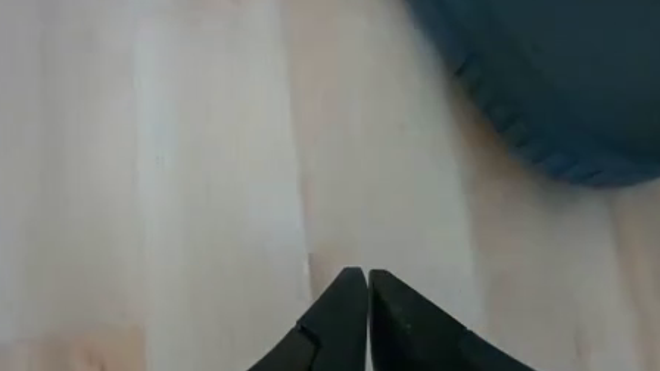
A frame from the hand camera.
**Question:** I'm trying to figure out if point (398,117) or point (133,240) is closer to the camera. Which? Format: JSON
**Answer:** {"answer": "point (133,240)"}

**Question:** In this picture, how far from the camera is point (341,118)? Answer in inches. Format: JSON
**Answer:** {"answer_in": 6.3}

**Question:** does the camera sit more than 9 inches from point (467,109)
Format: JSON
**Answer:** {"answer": false}

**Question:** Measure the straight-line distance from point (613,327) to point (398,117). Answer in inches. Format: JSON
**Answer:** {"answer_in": 3.9}

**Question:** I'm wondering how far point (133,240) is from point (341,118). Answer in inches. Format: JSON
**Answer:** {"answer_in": 3.0}

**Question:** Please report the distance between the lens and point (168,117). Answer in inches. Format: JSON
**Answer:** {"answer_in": 5.9}

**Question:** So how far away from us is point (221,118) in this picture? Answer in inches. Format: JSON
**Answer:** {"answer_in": 6.1}

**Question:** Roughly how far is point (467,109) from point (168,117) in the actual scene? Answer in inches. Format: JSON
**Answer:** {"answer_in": 3.9}

